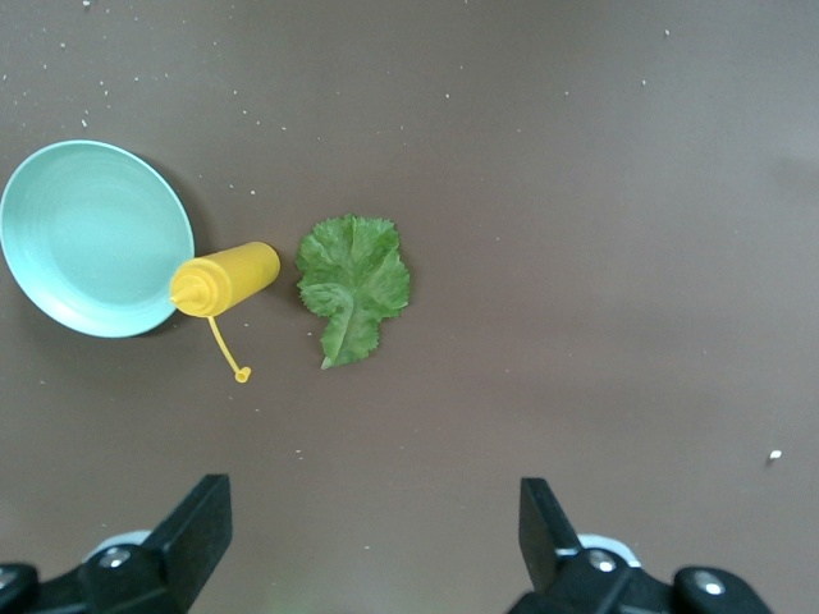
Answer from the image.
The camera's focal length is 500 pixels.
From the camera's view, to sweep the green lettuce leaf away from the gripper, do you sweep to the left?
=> yes
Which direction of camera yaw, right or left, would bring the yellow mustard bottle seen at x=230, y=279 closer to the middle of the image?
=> left
